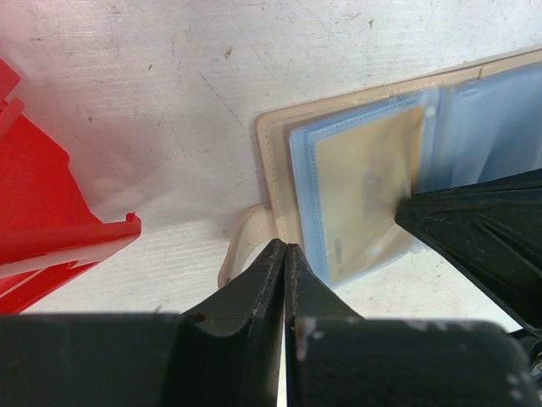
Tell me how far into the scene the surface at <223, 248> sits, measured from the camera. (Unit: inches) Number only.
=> 7
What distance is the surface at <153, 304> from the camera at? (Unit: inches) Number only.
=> 7
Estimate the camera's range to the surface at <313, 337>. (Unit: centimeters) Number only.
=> 3
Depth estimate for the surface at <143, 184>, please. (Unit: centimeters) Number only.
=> 15
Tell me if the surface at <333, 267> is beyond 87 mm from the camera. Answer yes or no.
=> Yes
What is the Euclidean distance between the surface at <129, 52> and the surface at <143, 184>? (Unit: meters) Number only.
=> 0.05
